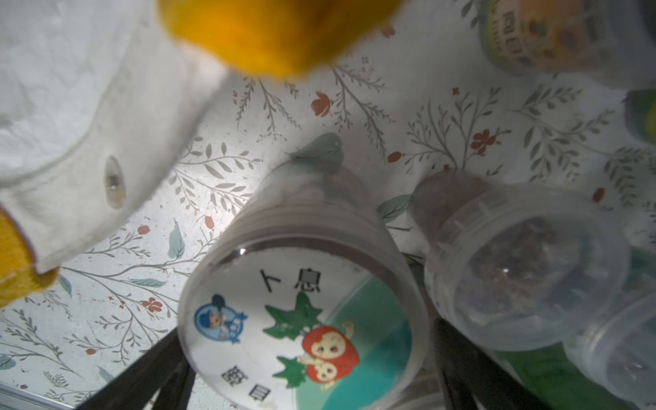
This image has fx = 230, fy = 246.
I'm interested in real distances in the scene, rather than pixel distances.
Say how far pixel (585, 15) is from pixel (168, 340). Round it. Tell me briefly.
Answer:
Roughly 16 cm.
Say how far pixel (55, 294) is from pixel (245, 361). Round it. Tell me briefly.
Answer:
Roughly 22 cm.
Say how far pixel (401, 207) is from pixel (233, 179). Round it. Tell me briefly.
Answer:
Roughly 11 cm.
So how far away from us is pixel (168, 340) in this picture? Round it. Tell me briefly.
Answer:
8 cm.
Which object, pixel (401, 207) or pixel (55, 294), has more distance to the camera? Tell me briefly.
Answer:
I'd go with pixel (55, 294).
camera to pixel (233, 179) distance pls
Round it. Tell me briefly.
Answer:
Depth: 15 cm.
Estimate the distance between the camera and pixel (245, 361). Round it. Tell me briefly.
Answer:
Estimated at 7 cm.
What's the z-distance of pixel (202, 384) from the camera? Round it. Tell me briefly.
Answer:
Depth: 22 cm.
